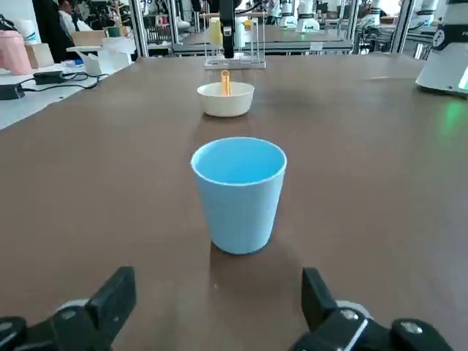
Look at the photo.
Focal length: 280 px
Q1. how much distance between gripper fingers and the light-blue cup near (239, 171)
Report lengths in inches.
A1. 4.8

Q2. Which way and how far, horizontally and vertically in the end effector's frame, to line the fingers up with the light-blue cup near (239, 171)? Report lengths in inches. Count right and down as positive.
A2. 0.4, -1.7

